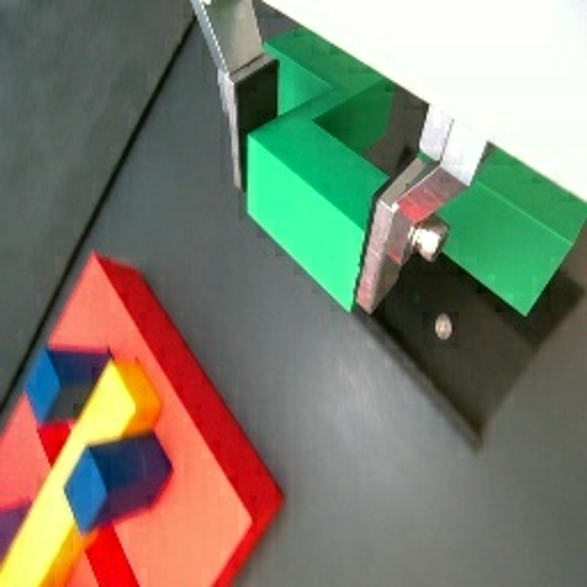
Query: So is the surface at <246, 290> further from the camera than 8 in, would you say? True or false?
Result: True
Query: what is distance of the surface at <83, 539> to the camera
Result: 11.3 in
Query: Need depth of the surface at <464, 526> from the camera.
Result: 9.0 in
Query: Which is nearer in depth, the surface at <491, 553> or the surface at <216, 193>?
Result: The surface at <491, 553>
Query: Could you estimate how far the surface at <303, 386> is from the camera?
Result: 11.3 in
Query: Depth of the surface at <179, 349> from the viewer?
Result: 12.7 in
